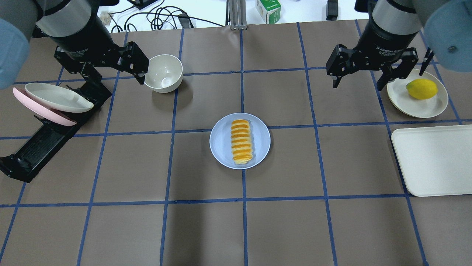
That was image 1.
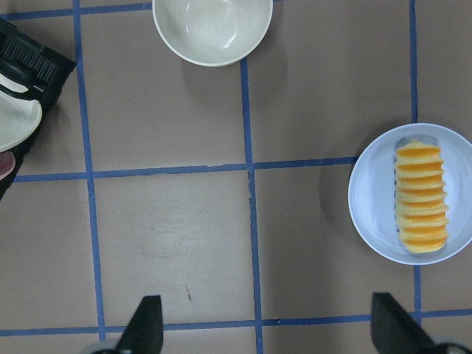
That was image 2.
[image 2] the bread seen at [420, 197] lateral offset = 230 millimetres to the right
